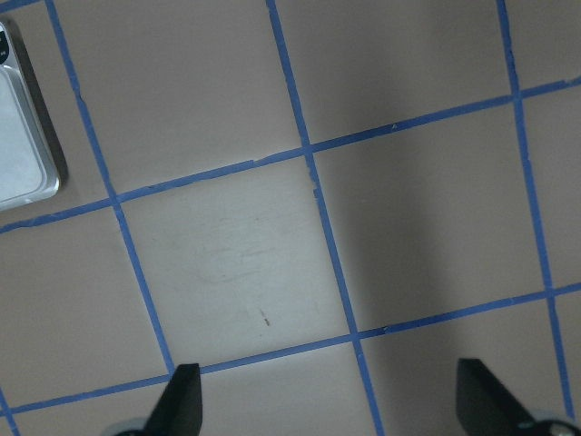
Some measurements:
Input: distance from the spot at pixel (365, 39) to the spot at pixel (450, 173) (millimeters)? Roughly is fine. Answer in JSON.
Output: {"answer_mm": 178}
Input: The spot at pixel (285, 401) — depth (millimeters)? Roughly is fine. Answer in JSON.
Output: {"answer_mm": 544}
Input: The spot at pixel (450, 173) is less than 300 mm from camera, true? Answer in JSON.
Output: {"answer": false}
